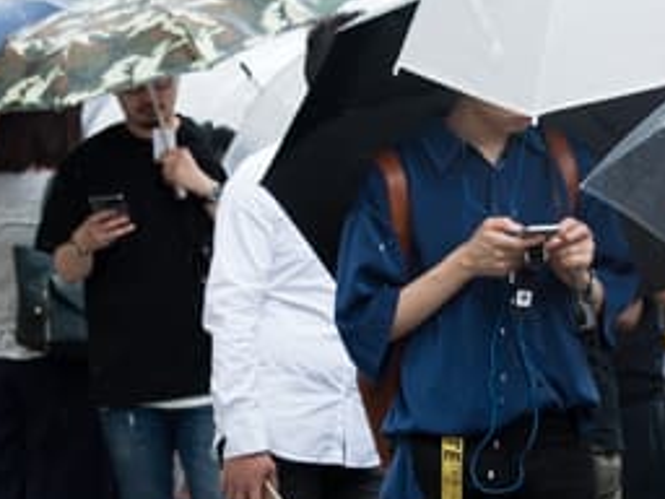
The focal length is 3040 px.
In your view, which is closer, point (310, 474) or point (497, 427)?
point (497, 427)

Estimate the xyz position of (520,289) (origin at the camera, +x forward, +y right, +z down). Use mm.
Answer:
(5975, 369, 79)

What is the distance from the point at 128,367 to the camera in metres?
8.16

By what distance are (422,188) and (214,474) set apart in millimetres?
2372

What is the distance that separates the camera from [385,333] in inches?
234

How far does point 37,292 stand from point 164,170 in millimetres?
1025

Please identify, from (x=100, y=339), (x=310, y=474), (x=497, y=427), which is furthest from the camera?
(x=100, y=339)

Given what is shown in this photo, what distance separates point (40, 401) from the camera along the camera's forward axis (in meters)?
9.52

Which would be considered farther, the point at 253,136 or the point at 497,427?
the point at 253,136

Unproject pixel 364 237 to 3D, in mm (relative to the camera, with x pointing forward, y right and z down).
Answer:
(6040, 64, -23)

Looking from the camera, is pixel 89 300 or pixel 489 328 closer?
pixel 489 328

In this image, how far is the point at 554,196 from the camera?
613 cm

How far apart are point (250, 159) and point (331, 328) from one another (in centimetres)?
45

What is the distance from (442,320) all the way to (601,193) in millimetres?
422

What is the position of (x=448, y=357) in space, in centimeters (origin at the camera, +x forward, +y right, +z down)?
(596, 23, 21)

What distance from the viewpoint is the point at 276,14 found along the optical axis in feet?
26.5

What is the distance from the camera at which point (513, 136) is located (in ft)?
20.1

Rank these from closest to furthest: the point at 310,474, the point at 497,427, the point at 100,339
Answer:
the point at 497,427, the point at 310,474, the point at 100,339

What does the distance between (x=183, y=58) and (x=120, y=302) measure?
816 mm

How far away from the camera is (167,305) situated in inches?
324

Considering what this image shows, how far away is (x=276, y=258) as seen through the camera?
714 cm

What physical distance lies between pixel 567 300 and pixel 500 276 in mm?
219

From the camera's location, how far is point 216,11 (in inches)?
313
